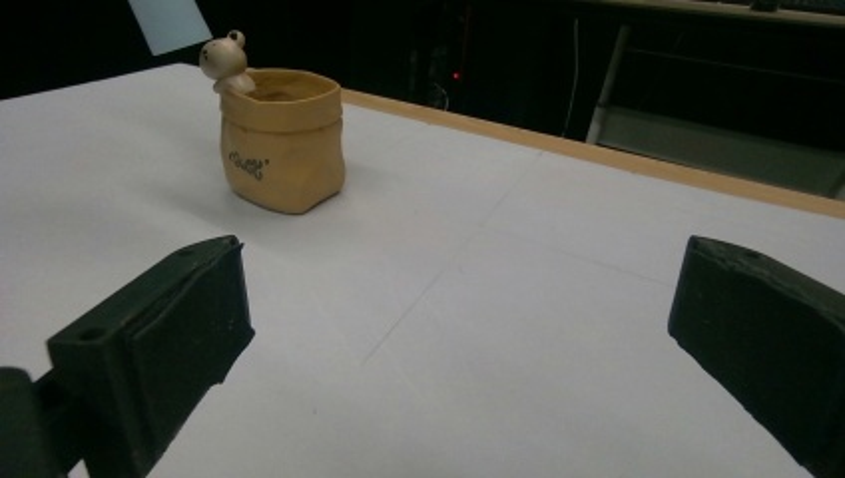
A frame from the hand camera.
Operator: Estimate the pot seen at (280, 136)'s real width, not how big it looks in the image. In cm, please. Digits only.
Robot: 7.6
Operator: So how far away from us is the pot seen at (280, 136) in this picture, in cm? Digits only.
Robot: 25.9
